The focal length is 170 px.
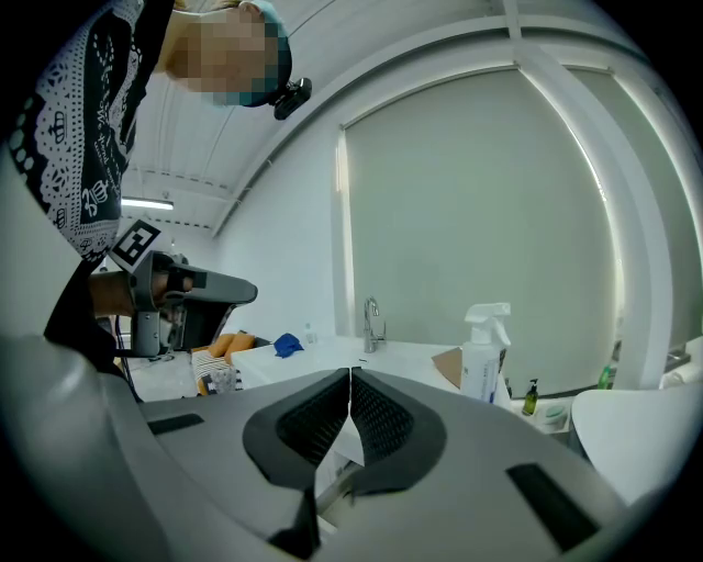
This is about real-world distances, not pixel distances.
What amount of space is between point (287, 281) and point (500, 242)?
140.2cm

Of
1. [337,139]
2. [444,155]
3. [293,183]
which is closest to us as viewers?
[444,155]

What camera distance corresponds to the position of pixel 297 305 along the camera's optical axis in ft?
3.888

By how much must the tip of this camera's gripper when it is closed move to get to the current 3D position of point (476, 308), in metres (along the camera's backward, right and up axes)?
(-0.118, 0.207, 0.018)

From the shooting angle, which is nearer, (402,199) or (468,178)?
(468,178)

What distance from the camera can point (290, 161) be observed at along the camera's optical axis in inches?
54.87

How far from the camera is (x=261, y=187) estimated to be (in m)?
1.781

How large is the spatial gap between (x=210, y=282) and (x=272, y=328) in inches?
56.66

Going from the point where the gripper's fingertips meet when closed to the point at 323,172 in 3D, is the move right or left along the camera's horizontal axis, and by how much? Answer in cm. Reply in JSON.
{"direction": "left", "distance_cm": 20.1}

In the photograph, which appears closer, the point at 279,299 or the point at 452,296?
the point at 452,296

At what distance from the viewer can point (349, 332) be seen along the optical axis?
3.453ft

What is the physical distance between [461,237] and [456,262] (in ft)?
0.430

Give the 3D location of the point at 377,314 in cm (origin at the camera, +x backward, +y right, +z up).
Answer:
(-61.0, 9.8, -10.4)

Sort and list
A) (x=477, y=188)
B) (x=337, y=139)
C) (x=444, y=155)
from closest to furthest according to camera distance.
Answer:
1. (x=477, y=188)
2. (x=444, y=155)
3. (x=337, y=139)

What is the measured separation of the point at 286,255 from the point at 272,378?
101.5 centimetres

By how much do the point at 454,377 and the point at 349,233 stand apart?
3.303 feet

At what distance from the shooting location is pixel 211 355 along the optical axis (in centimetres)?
159.6

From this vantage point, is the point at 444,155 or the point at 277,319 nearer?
the point at 444,155

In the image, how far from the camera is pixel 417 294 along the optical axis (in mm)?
839

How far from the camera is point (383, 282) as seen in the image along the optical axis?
0.958 metres

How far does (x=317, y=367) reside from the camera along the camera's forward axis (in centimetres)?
64.3

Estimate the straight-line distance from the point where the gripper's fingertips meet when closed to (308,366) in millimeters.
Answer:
645

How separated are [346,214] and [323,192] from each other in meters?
0.229

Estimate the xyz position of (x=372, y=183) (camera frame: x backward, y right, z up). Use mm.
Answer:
(-1007, 148, 707)

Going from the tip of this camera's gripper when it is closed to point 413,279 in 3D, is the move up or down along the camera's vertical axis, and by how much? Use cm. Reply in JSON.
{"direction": "up", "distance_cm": 9.5}

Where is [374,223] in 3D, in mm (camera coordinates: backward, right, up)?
(-1001, 145, 408)

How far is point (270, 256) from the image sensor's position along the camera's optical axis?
147.4 centimetres
